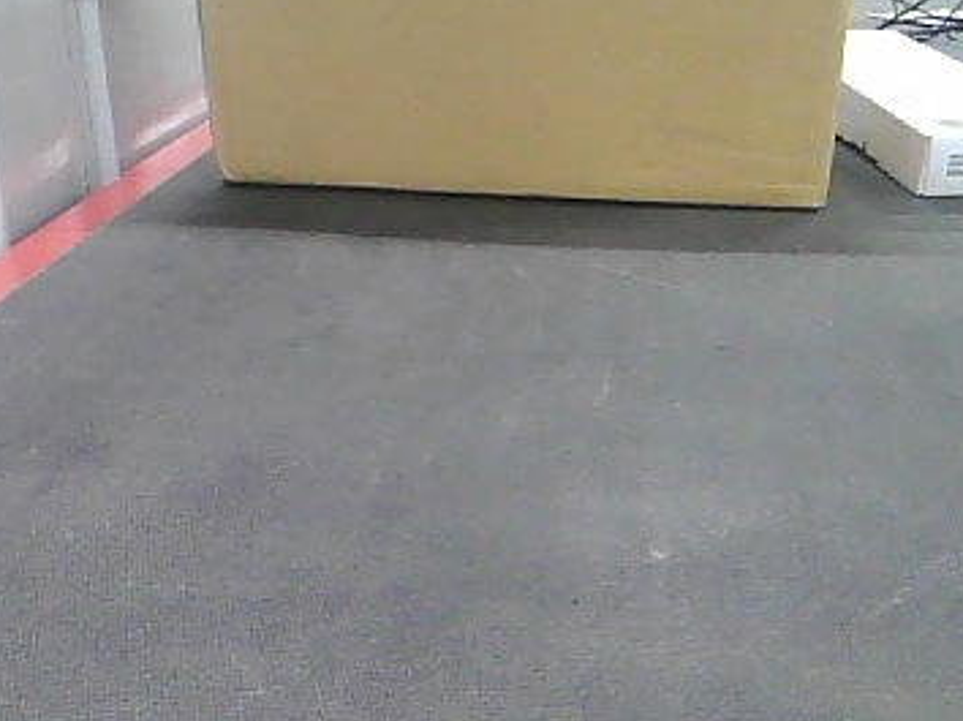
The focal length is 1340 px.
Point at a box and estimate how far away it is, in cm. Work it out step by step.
Position in the image: (643, 72)
Endpoints: (208, 74), (839, 74)
Size in pixels = 839 - 208 = 631 px
Physical size: about 45.1 cm
Depth = focal length * physical size / size in pixels = 1340 * 45.1 / 631 = 95.8 cm
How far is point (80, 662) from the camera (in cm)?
43.9
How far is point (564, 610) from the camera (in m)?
0.47
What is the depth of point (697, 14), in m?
0.93
